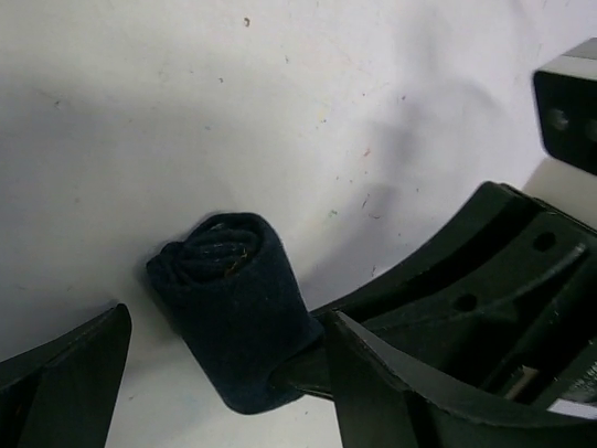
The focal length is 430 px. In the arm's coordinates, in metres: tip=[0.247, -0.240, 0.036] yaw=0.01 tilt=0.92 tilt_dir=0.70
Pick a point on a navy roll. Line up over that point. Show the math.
Navy roll: pixel (225, 281)
Going straight down, the gripper lands at: (219, 316)
Error right in the image: about 0.002 m
Error up in the image: about 0.012 m
Image right, in the arm's axes = (cos(yaw), sin(yaw)) = (cos(0.01), sin(0.01)) = (1.000, 0.010)
Image up, in the arm's axes = (-sin(yaw), cos(yaw)) = (-0.010, 1.000)
Move = error right * image right + error up * image up = 0.002 * (1.000, 0.010) + 0.012 * (-0.010, 1.000) = (0.002, 0.012) m
Target = tip + move = (0.247, -0.240) + (0.002, 0.012) = (0.249, -0.228) m
Length of the move = sqrt(0.002^2 + 0.012^2) = 0.012 m
Lined up to begin with (within 0.02 m)? 0.012 < 0.02, so yes
